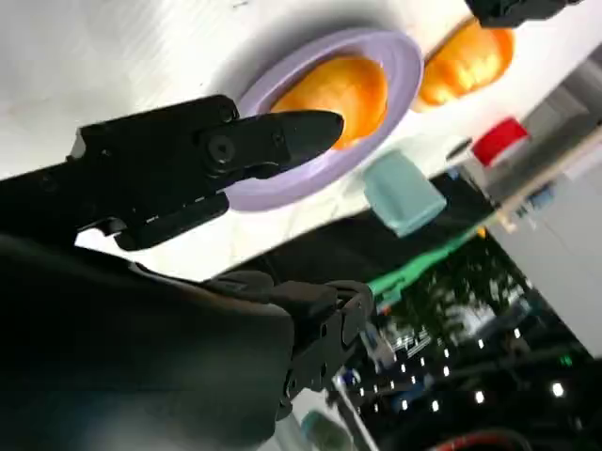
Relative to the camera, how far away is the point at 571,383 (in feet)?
11.393

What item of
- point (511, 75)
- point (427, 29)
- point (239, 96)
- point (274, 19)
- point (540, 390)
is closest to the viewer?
point (274, 19)

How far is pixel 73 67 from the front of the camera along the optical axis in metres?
0.169

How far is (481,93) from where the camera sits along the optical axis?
1.618 feet

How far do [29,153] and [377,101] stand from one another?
0.214m

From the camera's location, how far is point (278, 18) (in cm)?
20.7

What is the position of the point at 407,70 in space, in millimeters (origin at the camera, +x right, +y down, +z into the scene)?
(86, -129, 298)

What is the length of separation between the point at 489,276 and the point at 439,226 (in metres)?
3.227

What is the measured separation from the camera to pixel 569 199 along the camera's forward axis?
1999 millimetres

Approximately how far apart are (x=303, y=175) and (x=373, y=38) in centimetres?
16.2

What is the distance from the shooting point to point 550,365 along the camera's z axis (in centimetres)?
362.1

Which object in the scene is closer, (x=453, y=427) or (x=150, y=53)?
(x=150, y=53)

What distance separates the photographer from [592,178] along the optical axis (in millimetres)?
1844

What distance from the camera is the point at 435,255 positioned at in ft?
3.658

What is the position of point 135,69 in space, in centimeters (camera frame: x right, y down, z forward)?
(-8.4, -8.2, 18.7)

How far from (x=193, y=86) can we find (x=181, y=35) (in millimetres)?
36

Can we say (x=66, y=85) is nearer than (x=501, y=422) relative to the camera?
Yes

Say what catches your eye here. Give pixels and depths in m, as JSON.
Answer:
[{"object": "plate", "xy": [395, 56], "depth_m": 0.281}, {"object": "mug", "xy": [403, 193], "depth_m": 0.464}, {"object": "bread", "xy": [339, 92], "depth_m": 0.242}]
